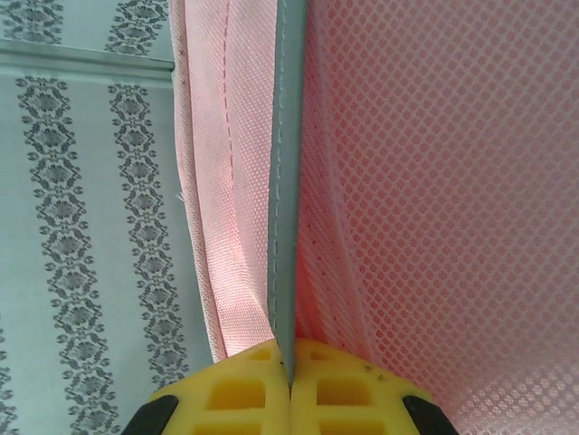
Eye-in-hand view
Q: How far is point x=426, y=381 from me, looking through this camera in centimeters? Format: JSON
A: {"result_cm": 9.4}
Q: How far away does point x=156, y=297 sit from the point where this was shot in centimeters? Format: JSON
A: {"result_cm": 67.0}
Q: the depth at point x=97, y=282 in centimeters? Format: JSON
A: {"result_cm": 61.6}
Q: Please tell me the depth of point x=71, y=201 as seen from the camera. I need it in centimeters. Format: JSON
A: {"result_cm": 60.3}
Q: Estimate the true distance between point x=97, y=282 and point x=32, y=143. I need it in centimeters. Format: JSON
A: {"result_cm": 25.4}
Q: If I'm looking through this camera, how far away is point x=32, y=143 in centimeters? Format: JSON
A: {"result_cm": 57.6}
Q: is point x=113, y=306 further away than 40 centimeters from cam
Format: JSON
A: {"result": true}
